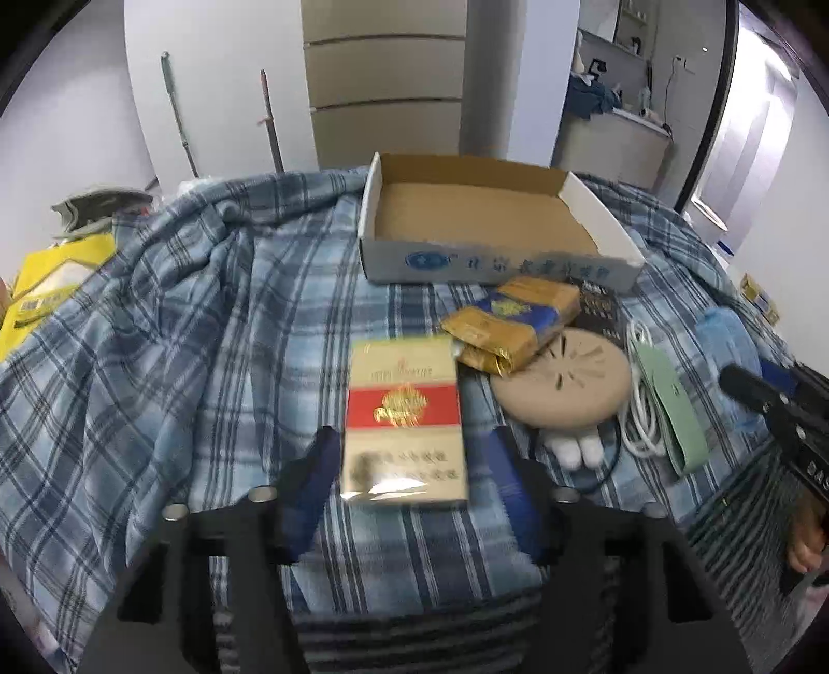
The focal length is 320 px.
Prompt: Moving sideways at a steady speed, the blue plaid cloth located at (194, 368) would exit the picture slowest by heading which way, left or right?
Response: right

Prompt: Pushing the blue plaid cloth located at (194, 368) rightward: does that bring it nearer the image centre?
Response: yes

